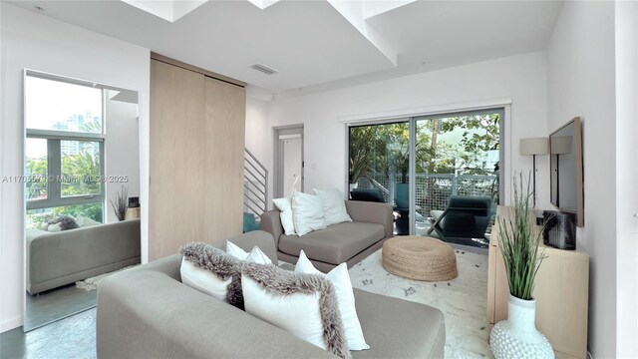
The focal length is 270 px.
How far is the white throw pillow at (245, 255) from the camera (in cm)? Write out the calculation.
Edges: (226, 251), (271, 259)
Physical size ≈ 23.5 cm
Apparent size = √((271 − 226)² + (259 − 251)²) = 46 px
Distance from the camera = focal length × physical size ÷ apparent size = 270 × 23.5 ÷ 46 = 137.9 cm
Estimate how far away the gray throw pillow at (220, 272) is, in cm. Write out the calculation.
Edges: (180, 250), (244, 306)
Physical size ≈ 37.4 cm
Apparent size = √((244 − 180)² + (306 − 250)²) = 85 px
Distance from the camera = focal length × physical size ÷ apparent size = 270 × 37.4 ÷ 85 = 118.8 cm
